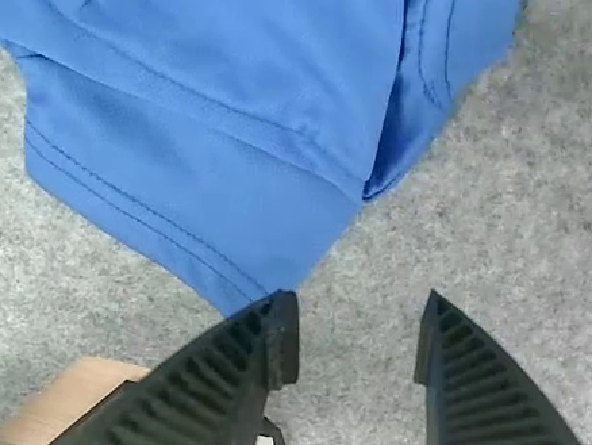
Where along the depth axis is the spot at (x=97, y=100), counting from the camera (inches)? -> 8 in.
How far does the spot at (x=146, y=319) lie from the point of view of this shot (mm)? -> 250 mm.
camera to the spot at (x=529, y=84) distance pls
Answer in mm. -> 209 mm.
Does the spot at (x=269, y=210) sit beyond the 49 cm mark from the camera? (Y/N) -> N.
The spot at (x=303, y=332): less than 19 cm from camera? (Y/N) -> N.
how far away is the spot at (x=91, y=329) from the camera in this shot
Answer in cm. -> 25 cm.
